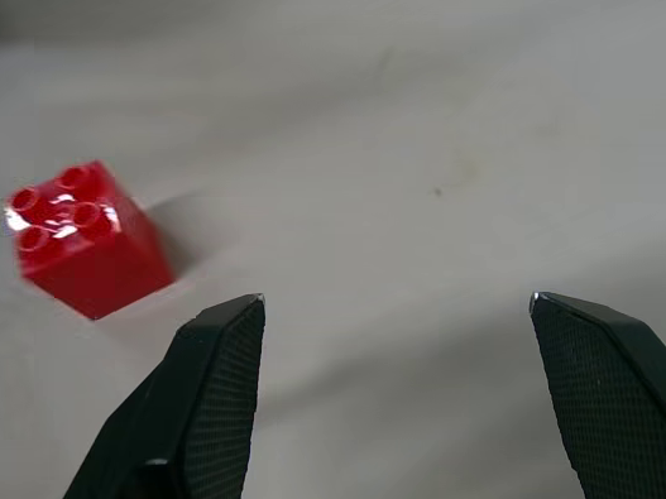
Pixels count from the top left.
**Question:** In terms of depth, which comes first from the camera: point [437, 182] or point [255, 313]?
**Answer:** Point [255, 313]

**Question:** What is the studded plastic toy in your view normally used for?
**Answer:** Building things in play

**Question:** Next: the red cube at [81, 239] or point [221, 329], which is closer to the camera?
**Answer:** Point [221, 329]

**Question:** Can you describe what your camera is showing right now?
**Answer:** A glossy red studded toy brick sits on a pale surface to the left, with the two dark textured fingers of my gripper at the bottom of the view.

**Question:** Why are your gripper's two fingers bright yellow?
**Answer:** They aren't yellow; both of my gripper's fingers are dark, close to black.

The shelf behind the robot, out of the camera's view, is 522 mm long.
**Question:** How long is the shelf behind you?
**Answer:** 522 mm

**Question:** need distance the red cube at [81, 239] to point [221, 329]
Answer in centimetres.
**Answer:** About 9.1 cm

